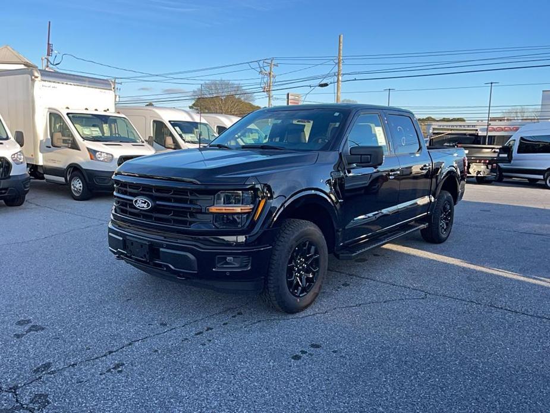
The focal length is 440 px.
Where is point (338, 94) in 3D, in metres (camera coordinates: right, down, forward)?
(4.34, -7.61, 30.38)

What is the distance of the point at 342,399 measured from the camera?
2.75 m

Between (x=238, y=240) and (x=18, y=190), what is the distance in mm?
6875

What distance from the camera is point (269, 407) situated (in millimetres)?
2645

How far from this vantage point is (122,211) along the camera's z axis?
4090mm

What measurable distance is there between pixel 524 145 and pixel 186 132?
1307 centimetres

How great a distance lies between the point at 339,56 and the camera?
3061 cm

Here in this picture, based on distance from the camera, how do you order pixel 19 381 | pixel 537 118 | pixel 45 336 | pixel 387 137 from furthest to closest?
pixel 537 118 > pixel 387 137 > pixel 45 336 > pixel 19 381

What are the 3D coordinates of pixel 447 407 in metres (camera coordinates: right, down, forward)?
(1.04, 1.21, 2.68)

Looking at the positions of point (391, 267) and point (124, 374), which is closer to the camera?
point (124, 374)

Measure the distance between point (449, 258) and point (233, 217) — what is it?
12.1 feet

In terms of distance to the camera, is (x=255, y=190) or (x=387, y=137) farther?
(x=387, y=137)

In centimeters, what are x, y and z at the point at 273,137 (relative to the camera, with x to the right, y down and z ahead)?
(-2, -75, 482)

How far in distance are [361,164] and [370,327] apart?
1.60m

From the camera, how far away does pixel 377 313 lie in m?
4.04

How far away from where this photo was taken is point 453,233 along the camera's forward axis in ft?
25.0

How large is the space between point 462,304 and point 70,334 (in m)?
3.52

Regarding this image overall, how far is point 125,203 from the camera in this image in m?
4.02

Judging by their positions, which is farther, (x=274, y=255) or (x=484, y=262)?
(x=484, y=262)

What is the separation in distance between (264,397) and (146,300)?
6.15 feet

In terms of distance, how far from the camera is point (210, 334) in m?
3.57

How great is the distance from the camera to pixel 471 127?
145 ft

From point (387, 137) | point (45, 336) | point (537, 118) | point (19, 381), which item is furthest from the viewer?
point (537, 118)
